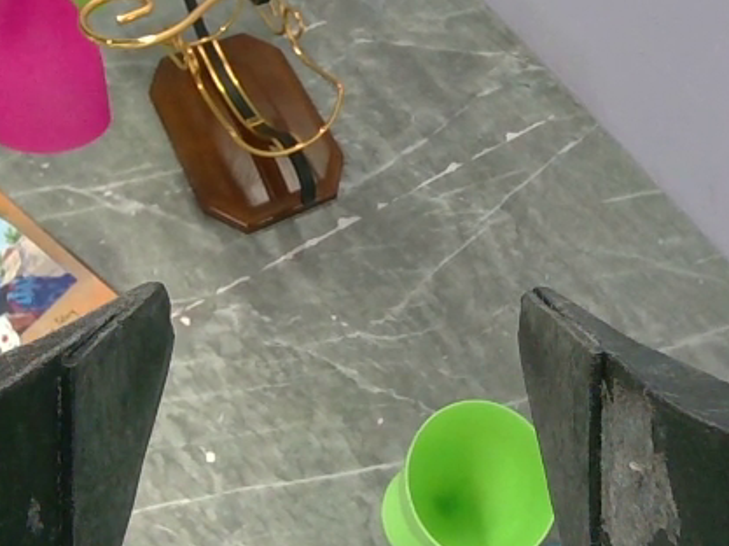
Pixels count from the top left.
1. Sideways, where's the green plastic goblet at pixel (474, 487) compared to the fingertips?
0.070 meters to the right to line up with the green plastic goblet at pixel (474, 487).
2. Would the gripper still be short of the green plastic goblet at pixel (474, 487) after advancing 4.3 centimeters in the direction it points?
yes
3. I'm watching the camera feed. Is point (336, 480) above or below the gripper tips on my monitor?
Point (336, 480) appears below the gripper tips in the image.
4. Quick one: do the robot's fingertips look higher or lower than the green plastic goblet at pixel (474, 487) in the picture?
The robot's fingertips are higher in the picture.
